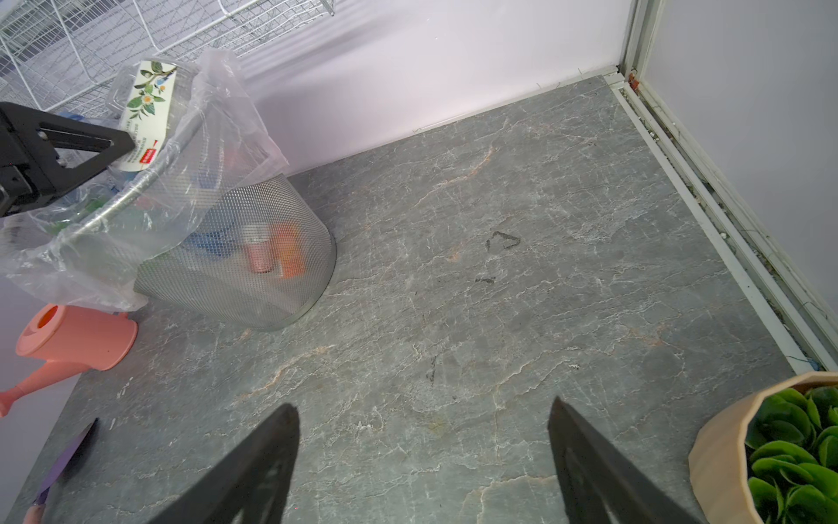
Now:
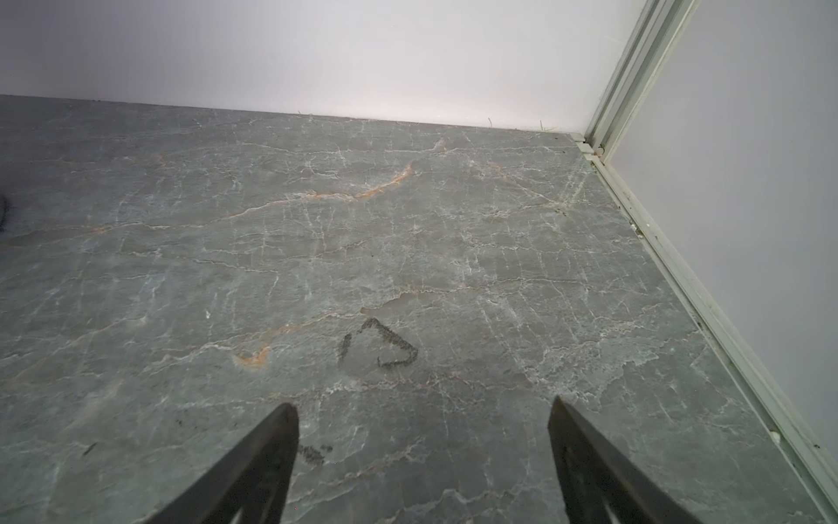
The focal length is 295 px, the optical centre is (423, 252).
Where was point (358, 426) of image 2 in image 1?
[502, 269]
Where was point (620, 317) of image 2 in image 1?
[627, 197]
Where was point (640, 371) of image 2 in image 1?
[635, 221]
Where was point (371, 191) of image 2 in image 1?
[475, 169]
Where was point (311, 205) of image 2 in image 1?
[448, 188]
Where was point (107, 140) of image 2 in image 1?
[338, 187]
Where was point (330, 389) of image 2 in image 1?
[488, 260]
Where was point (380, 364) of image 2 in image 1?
[505, 247]
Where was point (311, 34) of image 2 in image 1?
[413, 85]
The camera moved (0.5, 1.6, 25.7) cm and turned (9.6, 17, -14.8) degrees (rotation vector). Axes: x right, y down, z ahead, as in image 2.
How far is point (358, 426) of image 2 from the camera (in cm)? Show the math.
In image 1: (502, 269)
Lens distortion: small, but non-square pixels can throw off triangulation
Depth by eye ≈ 16.0 cm
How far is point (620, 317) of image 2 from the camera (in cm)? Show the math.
In image 1: (627, 197)
Lens distortion: small
With the camera's turn undone = (627, 197) rotated by (-9.6, -17, 14.8) degrees = (517, 287)
Shift in x = 517 - 620 = -103 px
Pixels from centre = 517 - 423 = 94 px
Depth = (focal length · move right - pixels from centre · move ahead) / shift = (295 · 0.5 - 94 · 25.7) / (-103) = (147.5 - 2415.8) / (-103) = -2268.3 / (-103) = 22.0 cm
